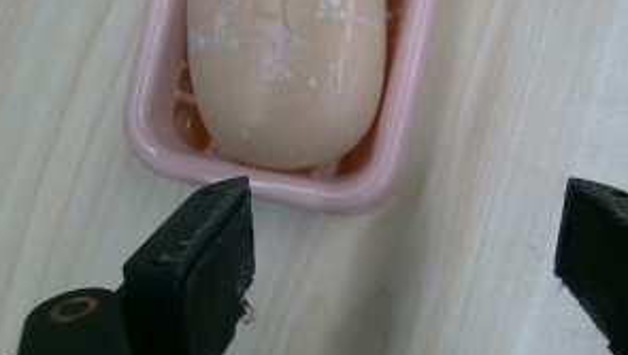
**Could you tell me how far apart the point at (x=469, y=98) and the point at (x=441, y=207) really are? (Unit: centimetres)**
4.0 cm.

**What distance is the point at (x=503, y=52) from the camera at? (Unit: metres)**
0.157 m.

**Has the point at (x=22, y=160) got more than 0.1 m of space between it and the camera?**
Yes.

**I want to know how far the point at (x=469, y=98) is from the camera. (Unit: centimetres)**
15.8 cm.

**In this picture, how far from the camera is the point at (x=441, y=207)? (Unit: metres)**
0.158 m.

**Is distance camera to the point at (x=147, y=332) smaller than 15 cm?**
Yes.

